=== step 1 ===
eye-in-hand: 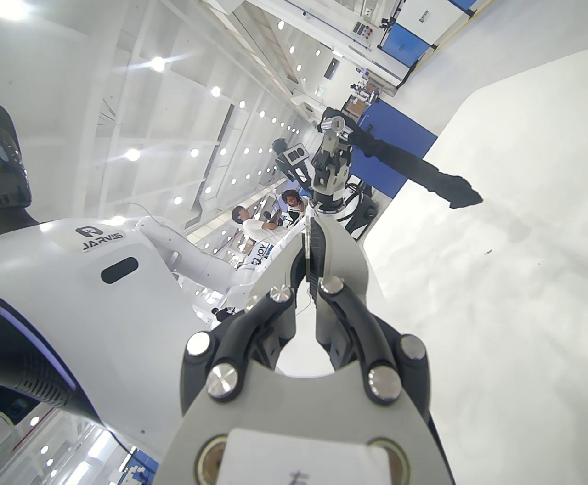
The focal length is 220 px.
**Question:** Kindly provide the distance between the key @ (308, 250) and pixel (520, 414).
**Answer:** About 0.27 meters

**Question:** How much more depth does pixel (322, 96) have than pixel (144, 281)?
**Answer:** About 5.60 meters

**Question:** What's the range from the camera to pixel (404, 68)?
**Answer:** About 4.60 meters

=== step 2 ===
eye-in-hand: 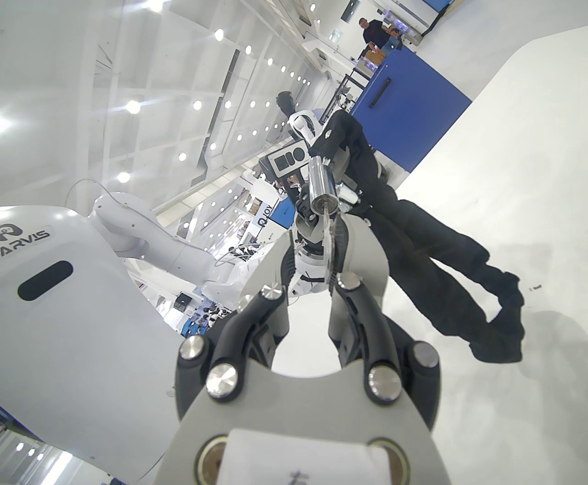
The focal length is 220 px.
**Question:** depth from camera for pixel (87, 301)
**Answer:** About 0.29 meters

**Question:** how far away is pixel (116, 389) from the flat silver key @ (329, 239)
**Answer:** About 0.38 meters

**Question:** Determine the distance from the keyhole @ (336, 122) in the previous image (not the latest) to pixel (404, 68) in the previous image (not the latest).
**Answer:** About 5.90 meters

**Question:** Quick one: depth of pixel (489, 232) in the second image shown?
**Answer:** About 0.31 meters

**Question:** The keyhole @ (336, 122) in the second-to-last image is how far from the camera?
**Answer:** About 0.31 meters

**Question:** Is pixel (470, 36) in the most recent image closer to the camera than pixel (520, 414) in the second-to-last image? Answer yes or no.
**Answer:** No

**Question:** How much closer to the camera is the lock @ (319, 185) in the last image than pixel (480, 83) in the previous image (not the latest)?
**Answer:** 1.78 meters

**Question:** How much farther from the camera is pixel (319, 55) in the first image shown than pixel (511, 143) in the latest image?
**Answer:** 5.34 meters

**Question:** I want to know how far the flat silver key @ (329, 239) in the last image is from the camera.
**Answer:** About 0.11 meters

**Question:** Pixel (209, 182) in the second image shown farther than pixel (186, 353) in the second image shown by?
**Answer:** About 5.55 meters

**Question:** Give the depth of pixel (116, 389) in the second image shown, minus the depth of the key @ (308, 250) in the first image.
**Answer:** 0.16 meters

